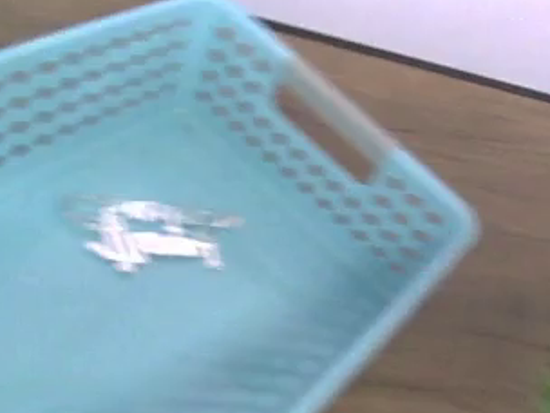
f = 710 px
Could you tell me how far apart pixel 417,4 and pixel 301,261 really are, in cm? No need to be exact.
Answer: 29 cm.
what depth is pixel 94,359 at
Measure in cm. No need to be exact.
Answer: 35 cm.
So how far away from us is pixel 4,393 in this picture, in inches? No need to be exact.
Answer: 13 in.
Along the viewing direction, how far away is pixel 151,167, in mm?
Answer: 440 mm.
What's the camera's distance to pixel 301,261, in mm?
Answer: 429 mm.
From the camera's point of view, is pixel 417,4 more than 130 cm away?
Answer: No.
